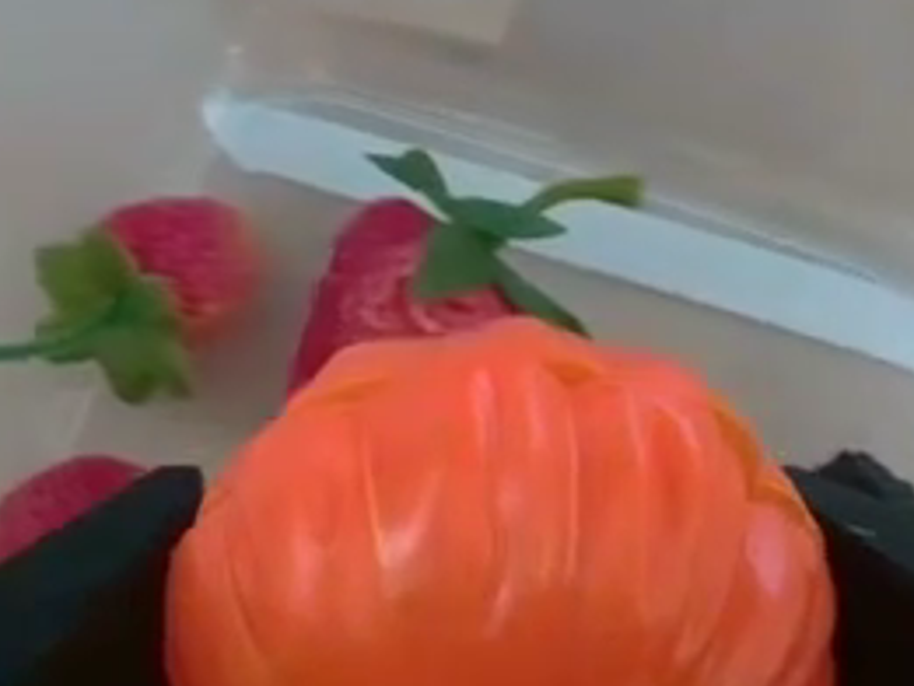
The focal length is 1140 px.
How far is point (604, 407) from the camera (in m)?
0.086
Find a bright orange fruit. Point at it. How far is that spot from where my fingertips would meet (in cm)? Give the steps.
Where the fingertips would meet: at (487, 528), depth ≈ 11.0 cm
Bright orange fruit: at (499, 631), depth ≈ 7.8 cm
Ahead = object depth - fingertip depth = 7.8 - 11.0 = -3.2 cm
Right of the fingertips ≈ -0.2 cm
Down from the fingertips ≈ 0.2 cm
Total distance = √(ahead² + right² + down²) = √((-3.2)² + (-0.2)² + 0.2²) = 3.2 cm
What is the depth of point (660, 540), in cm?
8.0
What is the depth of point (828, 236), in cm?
17.9
